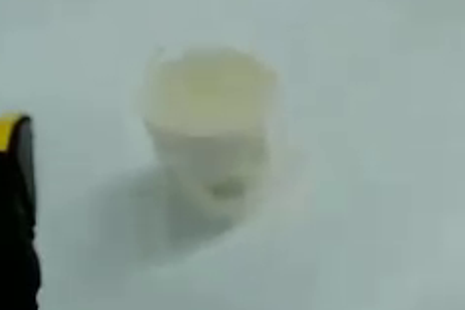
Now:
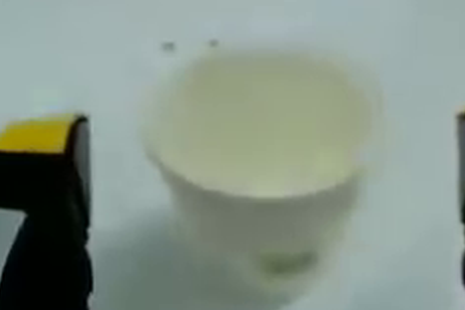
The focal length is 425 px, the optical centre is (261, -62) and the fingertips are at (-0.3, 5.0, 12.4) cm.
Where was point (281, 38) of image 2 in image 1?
[250, 41]
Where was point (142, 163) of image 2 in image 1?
[136, 140]
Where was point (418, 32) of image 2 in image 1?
[368, 34]
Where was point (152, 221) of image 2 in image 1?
[146, 178]
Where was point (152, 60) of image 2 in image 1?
[137, 66]
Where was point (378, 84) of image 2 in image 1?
[340, 84]
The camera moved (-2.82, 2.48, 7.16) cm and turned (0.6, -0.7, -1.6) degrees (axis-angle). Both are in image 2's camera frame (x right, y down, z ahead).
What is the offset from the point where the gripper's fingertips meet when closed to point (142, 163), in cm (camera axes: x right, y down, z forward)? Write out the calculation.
In image 1: (136, 140)
Lens distortion: significant, but it mostly cancels in the depth
Without the rotation = (136, 140) rotated by (-0.6, 0.7, 1.6) degrees = (135, 141)
Disparity in y = 141 - 163 = -22 px
Pixels from centre = 141 - (-62) = 203 px
Depth = (focal length * move down - pixels from centre * move ahead) / disparity = (425 * 2.48 - 203 * 7.16) / (-22) = (1054 - 1453.48) / (-22) = -399.48 / (-22) = 18.2 cm
Right of the camera: about -5.9 cm
Down from the camera: about 11.1 cm
Offset = (right, down, depth) - fingertips = (-5.9, 11.1, 18.2) - (-0.3, 5.0, 12.4) = (-5.6, 6.1, 5.8) cm
Between the fingers? no
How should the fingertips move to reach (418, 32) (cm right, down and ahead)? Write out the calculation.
In image 1: (368, 34)
Lens distortion: too large to triangulate
Depth: about 32.5 cm
Right of the camera: about 12.8 cm
Down from the camera: about 7.7 cm
Offset = (right, down, depth) - fingertips = (12.8, 7.7, 32.5) - (-0.3, 5.0, 12.4) = (13.1, 2.7, 20.1) cm
Between the fingers? no
